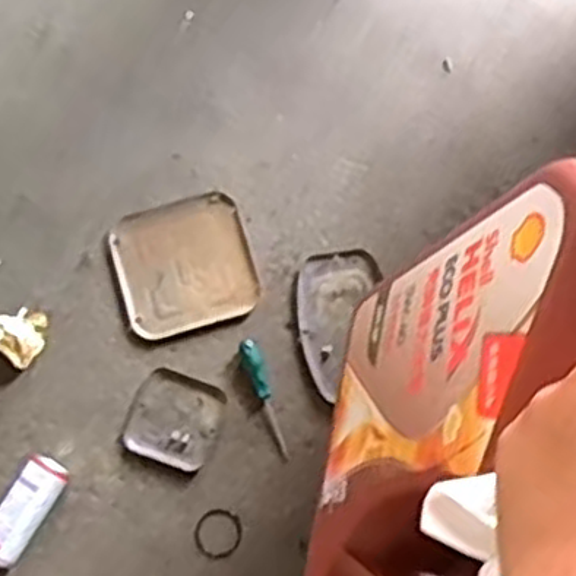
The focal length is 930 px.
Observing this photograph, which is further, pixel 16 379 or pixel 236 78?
pixel 236 78

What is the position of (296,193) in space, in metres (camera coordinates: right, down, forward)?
(0.014, -0.154, 1.544)

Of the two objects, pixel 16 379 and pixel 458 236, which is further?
pixel 16 379

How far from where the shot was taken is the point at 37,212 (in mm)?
1537

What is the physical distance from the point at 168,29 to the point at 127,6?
8.4 centimetres

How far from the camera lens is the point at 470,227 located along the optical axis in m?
0.502

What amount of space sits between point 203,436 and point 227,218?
354 mm

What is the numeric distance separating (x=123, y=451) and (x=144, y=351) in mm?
157

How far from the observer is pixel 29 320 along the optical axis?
1.479 metres

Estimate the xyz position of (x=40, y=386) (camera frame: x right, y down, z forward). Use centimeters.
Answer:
(-38.3, 15.3, 145.2)

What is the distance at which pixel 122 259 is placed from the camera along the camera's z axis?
59.17 inches

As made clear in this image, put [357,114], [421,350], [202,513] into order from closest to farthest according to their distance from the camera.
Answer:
[421,350] < [202,513] < [357,114]

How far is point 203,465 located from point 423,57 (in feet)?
2.520

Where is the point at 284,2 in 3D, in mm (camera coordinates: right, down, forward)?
(-6, -513, 1705)

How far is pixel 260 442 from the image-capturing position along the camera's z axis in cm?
144.1

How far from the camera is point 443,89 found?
157.2 centimetres

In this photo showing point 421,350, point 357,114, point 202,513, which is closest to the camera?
point 421,350

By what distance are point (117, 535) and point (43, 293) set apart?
40.2 centimetres

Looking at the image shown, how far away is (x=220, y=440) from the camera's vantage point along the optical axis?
1.436m

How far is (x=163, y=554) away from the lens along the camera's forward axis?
1395 millimetres

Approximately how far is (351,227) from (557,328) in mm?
1138

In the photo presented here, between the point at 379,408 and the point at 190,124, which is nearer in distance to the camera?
the point at 379,408

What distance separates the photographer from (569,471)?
1.016 ft
